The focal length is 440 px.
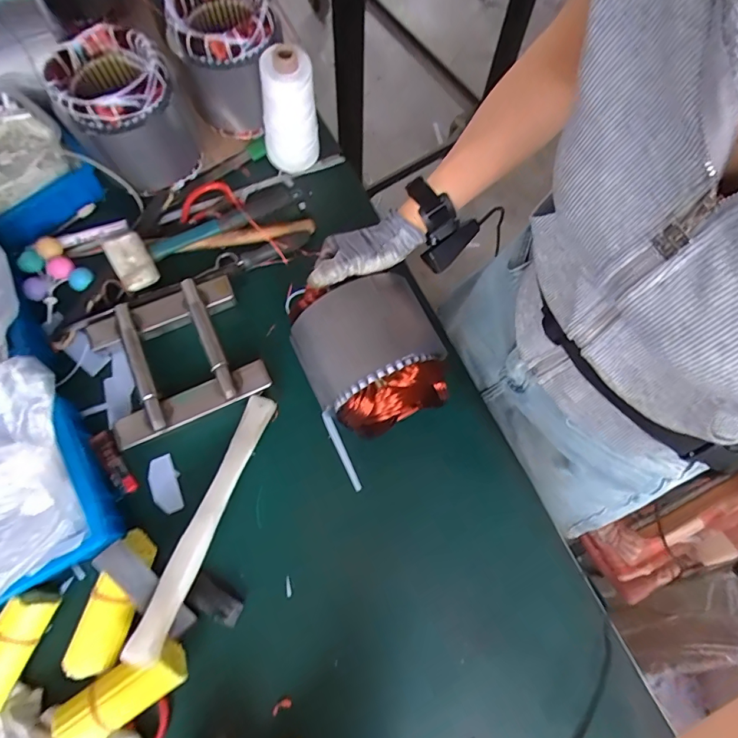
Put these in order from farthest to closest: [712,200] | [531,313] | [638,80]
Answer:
[531,313]
[638,80]
[712,200]

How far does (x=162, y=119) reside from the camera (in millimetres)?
563

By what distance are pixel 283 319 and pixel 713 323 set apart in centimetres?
48.0

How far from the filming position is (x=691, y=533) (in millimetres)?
733

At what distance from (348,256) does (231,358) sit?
0.695 ft

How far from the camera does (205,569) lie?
0.49 meters

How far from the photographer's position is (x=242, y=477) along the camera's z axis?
52.7cm

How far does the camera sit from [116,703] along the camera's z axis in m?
0.44

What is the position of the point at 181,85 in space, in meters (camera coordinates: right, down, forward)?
(-0.245, -0.369, 0.579)

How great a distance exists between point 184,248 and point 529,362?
478 millimetres

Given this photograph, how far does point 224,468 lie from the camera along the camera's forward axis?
1.714 feet

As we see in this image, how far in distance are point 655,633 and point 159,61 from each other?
1185 mm

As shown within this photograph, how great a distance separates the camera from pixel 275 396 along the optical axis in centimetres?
57.1

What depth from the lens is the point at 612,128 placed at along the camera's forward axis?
231 mm

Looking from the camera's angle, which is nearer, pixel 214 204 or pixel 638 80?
pixel 638 80

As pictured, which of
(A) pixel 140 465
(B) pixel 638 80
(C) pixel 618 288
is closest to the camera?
(B) pixel 638 80

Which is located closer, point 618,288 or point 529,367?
point 618,288

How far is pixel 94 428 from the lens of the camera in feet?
1.93

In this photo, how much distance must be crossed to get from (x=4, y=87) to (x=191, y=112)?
0.21 meters

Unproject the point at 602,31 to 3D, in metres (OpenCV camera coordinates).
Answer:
(0.114, -0.165, 0.218)

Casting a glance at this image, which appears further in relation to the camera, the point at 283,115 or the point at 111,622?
the point at 283,115

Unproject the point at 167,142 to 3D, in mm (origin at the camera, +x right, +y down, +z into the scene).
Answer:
(-281, -314, 618)

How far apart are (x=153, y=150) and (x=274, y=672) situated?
0.67m
